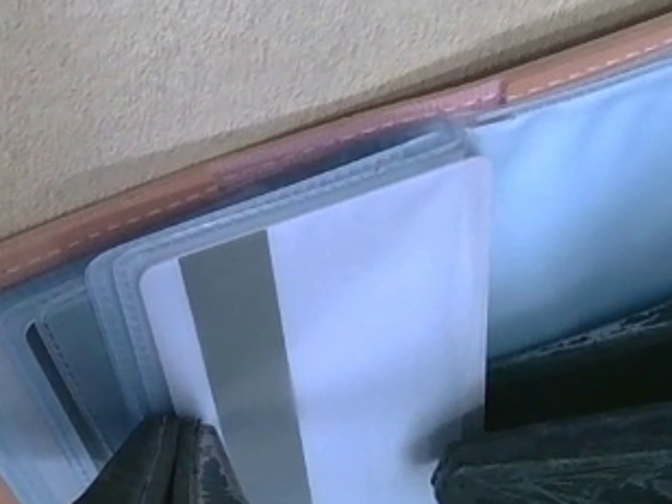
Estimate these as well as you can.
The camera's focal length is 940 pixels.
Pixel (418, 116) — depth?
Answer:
Around 138 mm.
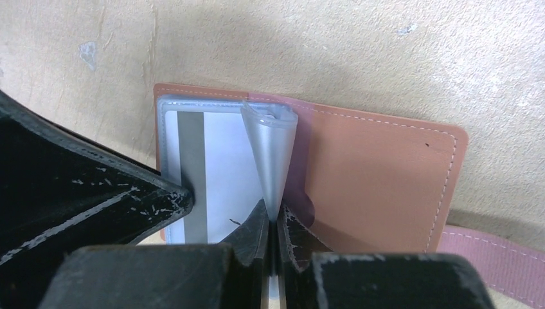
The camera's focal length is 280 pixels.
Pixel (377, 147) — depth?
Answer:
Around 110 mm.
